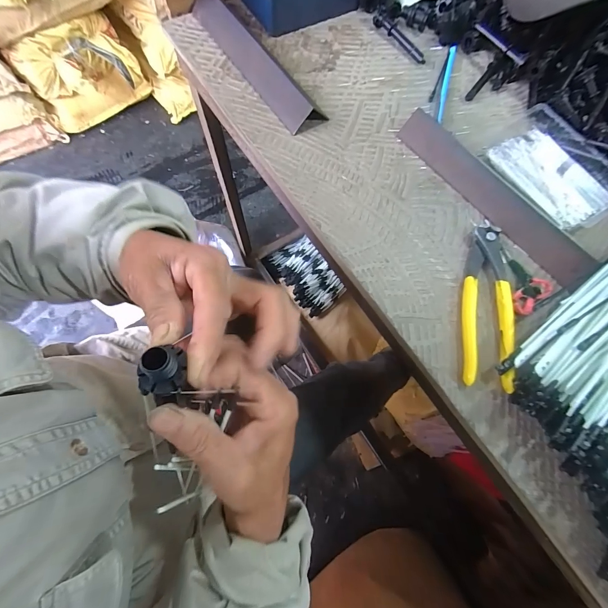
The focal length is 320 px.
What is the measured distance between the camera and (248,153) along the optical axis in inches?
16.68

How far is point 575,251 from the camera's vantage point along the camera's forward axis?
312 millimetres

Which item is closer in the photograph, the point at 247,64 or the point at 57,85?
the point at 247,64

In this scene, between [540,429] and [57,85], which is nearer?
[540,429]

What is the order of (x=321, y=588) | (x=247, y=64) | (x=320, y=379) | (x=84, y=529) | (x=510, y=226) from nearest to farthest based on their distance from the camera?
(x=84, y=529) → (x=510, y=226) → (x=247, y=64) → (x=320, y=379) → (x=321, y=588)

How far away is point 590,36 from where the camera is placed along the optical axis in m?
0.407

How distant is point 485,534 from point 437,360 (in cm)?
91.0

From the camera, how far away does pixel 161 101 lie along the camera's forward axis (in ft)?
4.816

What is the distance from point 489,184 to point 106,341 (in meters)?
0.533

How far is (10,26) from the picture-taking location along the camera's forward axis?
111.0 cm

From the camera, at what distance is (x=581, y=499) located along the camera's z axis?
0.257 m

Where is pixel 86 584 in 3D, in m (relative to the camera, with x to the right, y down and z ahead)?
(-0.112, 0.145, 0.159)

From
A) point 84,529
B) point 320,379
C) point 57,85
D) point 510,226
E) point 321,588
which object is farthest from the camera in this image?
point 57,85

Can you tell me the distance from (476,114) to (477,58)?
111 millimetres

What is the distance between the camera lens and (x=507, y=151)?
1.228ft

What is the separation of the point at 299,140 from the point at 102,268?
0.260 metres

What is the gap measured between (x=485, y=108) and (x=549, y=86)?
91 millimetres

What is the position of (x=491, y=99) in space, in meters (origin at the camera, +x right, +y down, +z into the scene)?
(0.243, -0.264, 0.416)

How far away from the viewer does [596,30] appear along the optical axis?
1.333 feet

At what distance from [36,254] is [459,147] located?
0.403 m

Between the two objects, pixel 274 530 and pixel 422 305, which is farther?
pixel 422 305

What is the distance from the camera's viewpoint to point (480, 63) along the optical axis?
440 mm

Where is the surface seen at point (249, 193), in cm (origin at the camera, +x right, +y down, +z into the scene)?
(-22.9, -46.3, 134.9)
